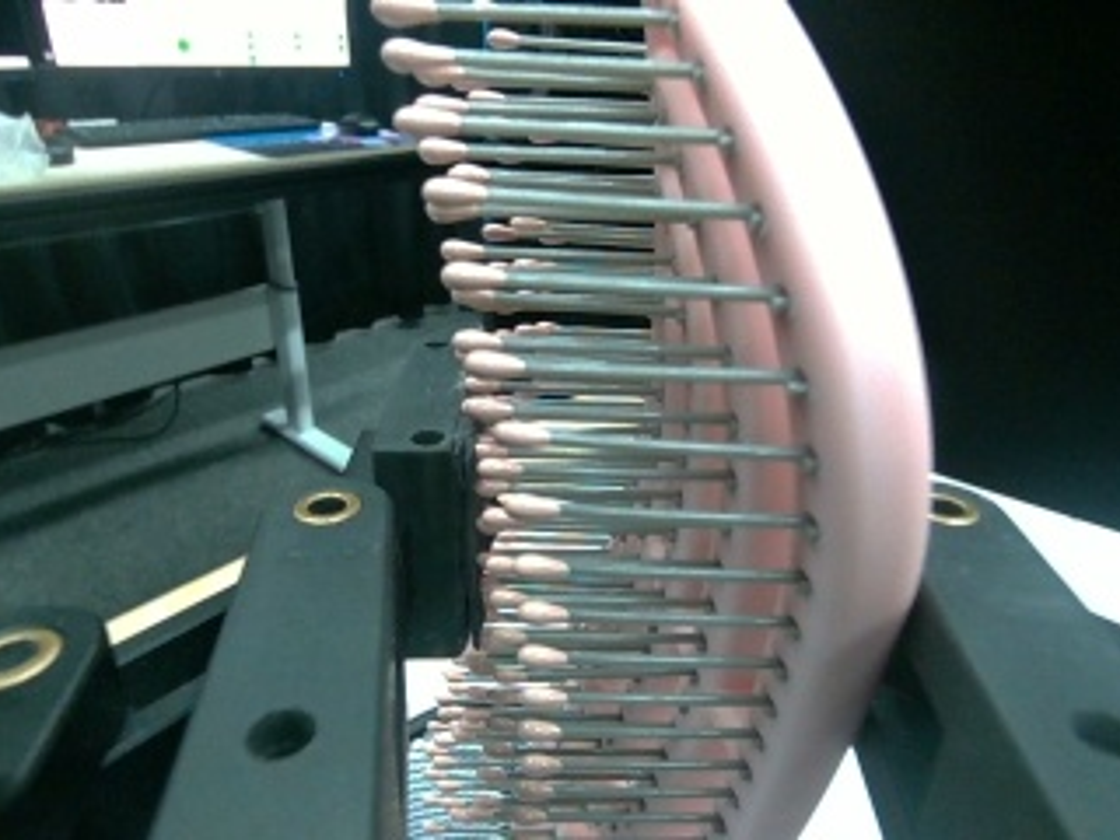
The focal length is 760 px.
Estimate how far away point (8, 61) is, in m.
1.226
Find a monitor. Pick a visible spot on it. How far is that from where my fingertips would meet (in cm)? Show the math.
Where the fingertips would meet: pixel (609, 433), depth ≈ 11.2 cm
Monitor: pixel (103, 33), depth ≈ 130.8 cm
Forward = object depth − fingertip depth = 130.8 − 11.2 = 119.6 cm
Right of the fingertips ≈ -77.2 cm
Down from the fingertips ≈ -67.5 cm
Distance = √(forward² + right² + down²) = √(119.6² + (-77.2)² + (-67.5)²) = 157.5 cm
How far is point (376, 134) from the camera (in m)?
1.395
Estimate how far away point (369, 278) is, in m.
2.385
